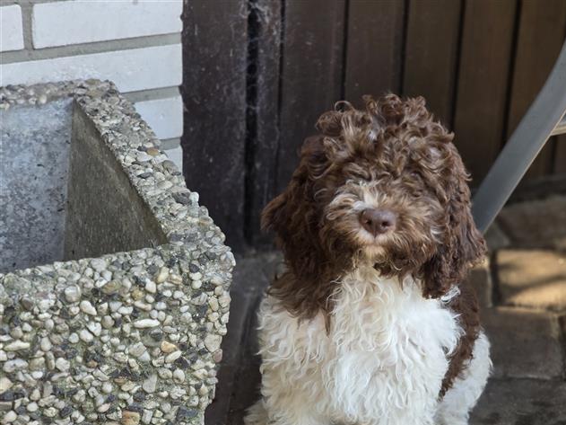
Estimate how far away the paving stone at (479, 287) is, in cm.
442.6
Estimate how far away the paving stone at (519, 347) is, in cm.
410.5
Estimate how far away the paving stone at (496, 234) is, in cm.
470.3
